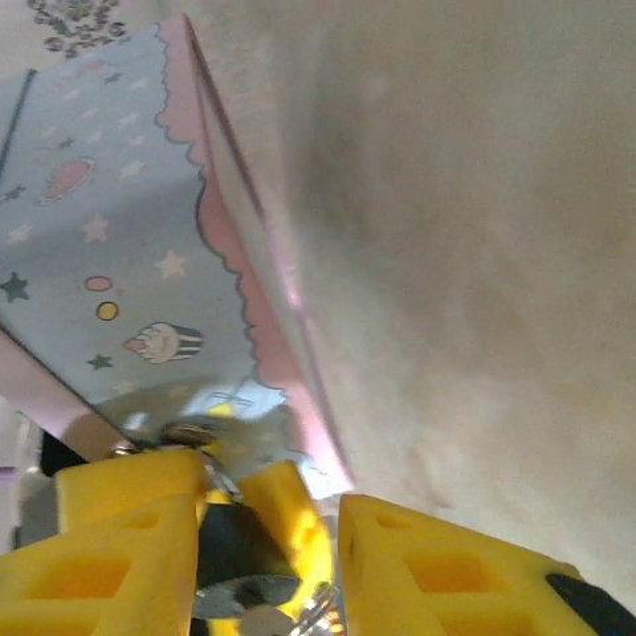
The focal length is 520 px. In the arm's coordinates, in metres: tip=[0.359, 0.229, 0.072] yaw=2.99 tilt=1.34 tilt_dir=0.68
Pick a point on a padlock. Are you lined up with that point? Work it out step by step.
Padlock: pixel (227, 537)
Going straight down, the gripper lands at: (568, 405)
Offset right in the image ≈ 0.002 m
Offset up in the image ≈ -0.038 m
Image right, in the arm's axes = (cos(yaw), sin(yaw)) = (cos(2.99), sin(2.99)) = (-0.989, 0.151)
Image up, in the arm's axes = (-sin(yaw), cos(yaw)) = (-0.151, -0.989)
Move = offset right × image right + offset up × image up = 0.002 × (-0.989, 0.151) + (-0.038) × (-0.151, -0.989) = (0.004, 0.038) m
Target = tip + move = (0.359, 0.229) + (0.004, 0.038) = (0.363, 0.267) m
Distance to move = √(0.004² + 0.038²) = 0.038 m
Lined up (within 0.02 m)? 0.038 ≥ 0.02, so no
